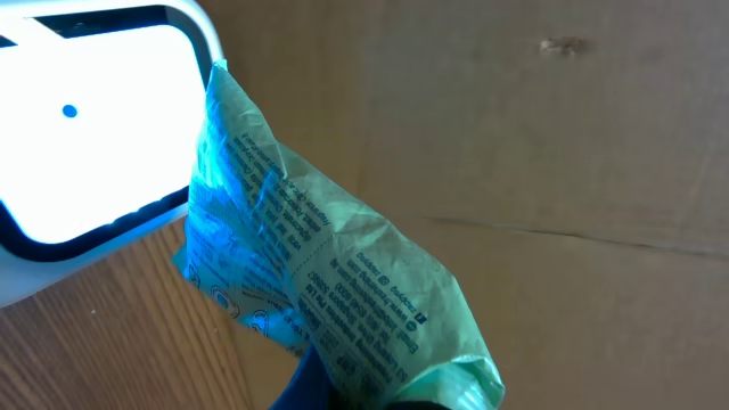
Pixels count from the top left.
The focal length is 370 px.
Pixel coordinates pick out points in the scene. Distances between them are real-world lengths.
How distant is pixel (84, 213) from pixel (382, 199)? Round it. About 6 inches.
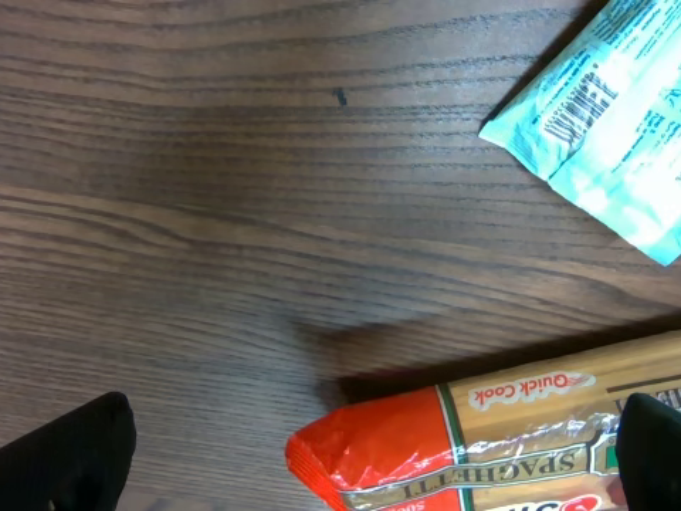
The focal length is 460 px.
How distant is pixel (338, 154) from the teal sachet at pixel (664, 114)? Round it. About 5 inches.
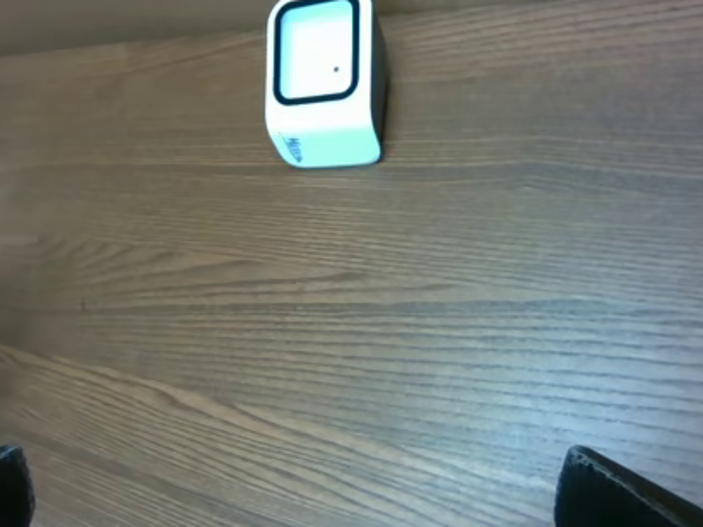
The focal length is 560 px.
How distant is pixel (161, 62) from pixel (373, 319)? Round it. About 16 inches.
